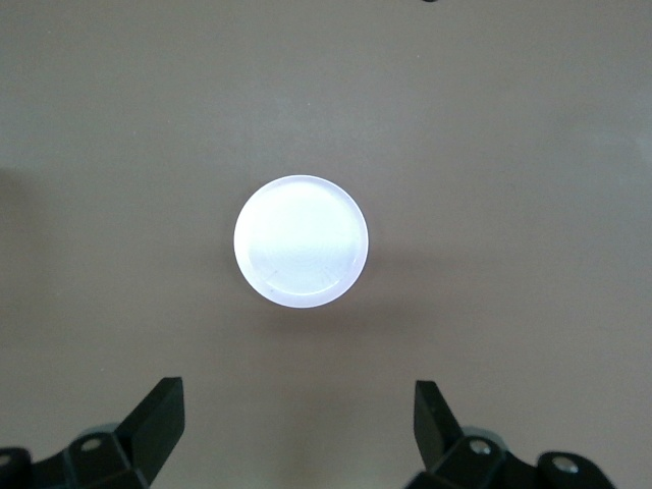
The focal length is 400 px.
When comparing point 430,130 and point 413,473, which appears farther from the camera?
point 413,473

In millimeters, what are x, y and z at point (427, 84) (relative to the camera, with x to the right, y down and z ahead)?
(134, -220, 532)

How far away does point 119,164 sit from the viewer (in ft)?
1.77

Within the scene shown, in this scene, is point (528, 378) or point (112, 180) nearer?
point (112, 180)

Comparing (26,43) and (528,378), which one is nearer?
(26,43)

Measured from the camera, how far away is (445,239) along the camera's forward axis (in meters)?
0.56

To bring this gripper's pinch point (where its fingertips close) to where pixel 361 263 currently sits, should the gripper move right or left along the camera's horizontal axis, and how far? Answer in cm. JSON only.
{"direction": "right", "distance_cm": 5.6}

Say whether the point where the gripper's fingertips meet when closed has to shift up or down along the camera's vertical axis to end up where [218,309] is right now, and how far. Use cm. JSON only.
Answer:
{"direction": "down", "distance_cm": 3.2}

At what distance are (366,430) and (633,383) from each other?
0.42 metres

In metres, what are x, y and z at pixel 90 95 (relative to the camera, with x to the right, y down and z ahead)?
(-0.320, -0.203, 0.524)

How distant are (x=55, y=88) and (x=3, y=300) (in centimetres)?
30.9

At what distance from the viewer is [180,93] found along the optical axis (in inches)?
20.72

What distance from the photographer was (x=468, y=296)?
1.895ft

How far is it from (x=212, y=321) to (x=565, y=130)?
0.57m

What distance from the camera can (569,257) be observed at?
572 mm

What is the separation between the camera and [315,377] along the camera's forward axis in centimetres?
59.0

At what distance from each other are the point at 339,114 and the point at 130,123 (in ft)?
0.93

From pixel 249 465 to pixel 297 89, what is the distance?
1.849ft

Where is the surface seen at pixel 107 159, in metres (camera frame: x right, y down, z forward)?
(-0.303, -0.119, 0.537)

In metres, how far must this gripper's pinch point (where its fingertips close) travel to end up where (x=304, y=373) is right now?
0.45

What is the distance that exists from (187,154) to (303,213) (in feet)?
0.58

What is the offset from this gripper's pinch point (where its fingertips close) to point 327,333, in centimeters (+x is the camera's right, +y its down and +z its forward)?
(0.9, 6.9, 41.7)

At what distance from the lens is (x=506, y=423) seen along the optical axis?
1.993ft

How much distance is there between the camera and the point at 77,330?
22.49 inches

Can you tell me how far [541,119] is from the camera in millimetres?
543
